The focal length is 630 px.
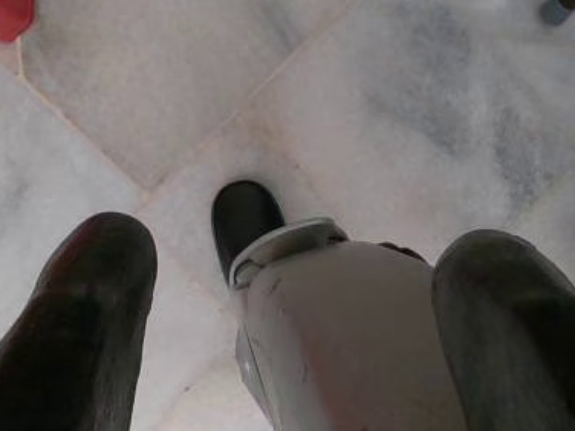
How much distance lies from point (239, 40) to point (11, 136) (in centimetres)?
23.8

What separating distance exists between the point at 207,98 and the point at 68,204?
6.69 inches

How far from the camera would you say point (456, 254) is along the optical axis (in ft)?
0.32

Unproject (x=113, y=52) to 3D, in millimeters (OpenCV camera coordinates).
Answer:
(-166, -155, 592)

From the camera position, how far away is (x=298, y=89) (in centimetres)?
60.8

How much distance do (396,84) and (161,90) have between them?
8.94 inches

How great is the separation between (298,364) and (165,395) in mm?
507

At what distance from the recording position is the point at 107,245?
91 millimetres

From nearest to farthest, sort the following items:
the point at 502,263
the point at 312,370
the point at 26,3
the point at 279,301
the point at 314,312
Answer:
the point at 502,263 → the point at 312,370 → the point at 314,312 → the point at 279,301 → the point at 26,3

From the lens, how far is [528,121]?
625mm

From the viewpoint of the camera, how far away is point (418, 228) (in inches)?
24.66

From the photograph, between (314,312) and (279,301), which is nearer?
(314,312)

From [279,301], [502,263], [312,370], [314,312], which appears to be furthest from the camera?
[279,301]

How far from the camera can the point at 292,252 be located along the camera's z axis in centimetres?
27.4

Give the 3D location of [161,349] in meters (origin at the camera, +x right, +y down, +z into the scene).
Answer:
(-0.127, 0.134, 0.614)

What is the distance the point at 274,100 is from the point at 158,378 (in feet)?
0.98

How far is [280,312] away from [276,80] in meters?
0.45

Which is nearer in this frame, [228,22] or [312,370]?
[312,370]

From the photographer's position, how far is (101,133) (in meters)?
0.60

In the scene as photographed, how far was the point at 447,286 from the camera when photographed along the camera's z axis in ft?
0.32

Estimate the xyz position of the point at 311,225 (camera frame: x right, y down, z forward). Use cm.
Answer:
(1.0, 0.5, 28.5)

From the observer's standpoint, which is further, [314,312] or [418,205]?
[418,205]

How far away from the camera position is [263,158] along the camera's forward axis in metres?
0.61
